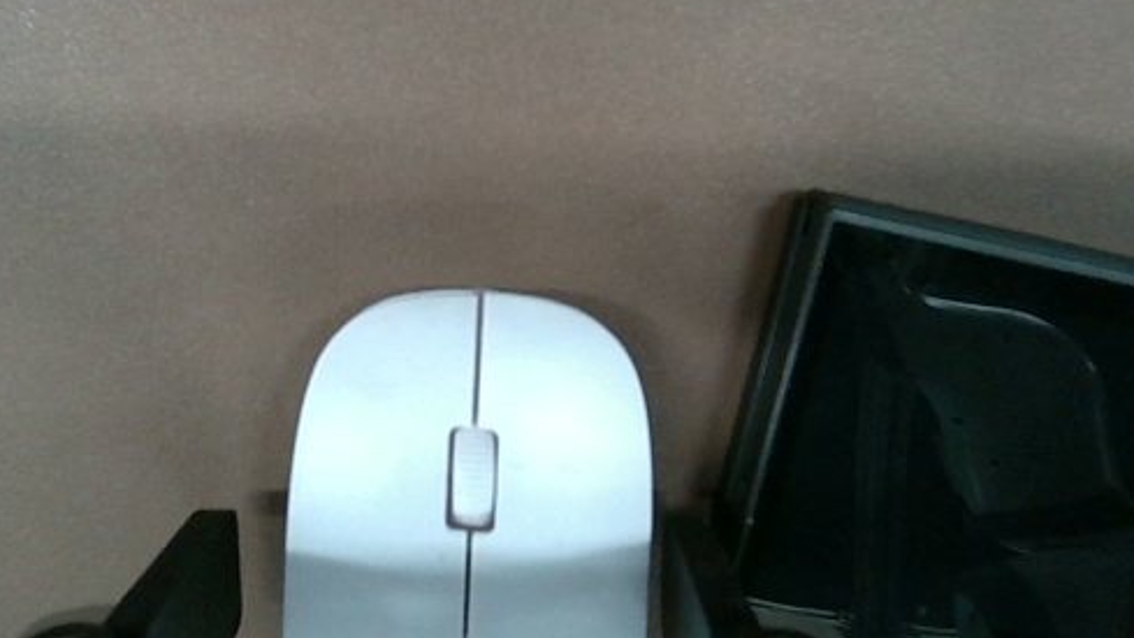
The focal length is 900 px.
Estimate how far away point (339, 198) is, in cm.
15.0
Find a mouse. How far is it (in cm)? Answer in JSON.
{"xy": [469, 488], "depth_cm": 13.3}
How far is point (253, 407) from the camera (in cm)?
15.4
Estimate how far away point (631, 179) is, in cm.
15.0
